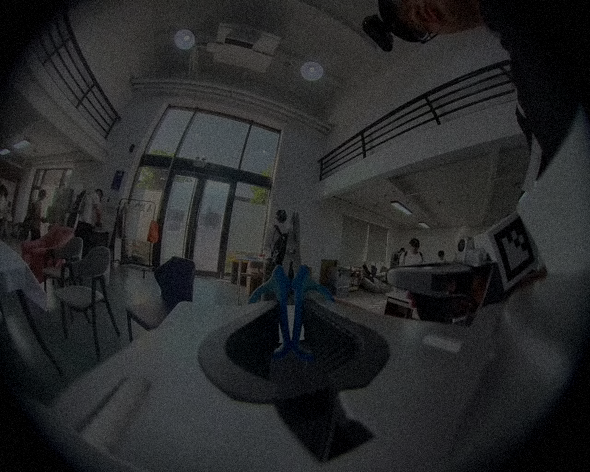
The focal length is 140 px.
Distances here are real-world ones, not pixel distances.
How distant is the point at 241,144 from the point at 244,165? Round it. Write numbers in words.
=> two feet
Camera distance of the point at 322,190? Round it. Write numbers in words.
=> twelve feet
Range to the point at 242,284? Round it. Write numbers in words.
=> ten feet
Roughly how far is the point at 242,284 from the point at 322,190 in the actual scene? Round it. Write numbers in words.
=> ten feet
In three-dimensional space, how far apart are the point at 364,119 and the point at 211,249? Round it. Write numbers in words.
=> sixteen feet
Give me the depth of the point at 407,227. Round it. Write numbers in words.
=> seventeen feet
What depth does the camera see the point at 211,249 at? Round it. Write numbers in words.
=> ten feet
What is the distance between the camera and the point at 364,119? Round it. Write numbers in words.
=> nine feet
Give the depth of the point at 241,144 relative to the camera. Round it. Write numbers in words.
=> eleven feet
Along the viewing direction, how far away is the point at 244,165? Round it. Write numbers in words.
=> eleven feet
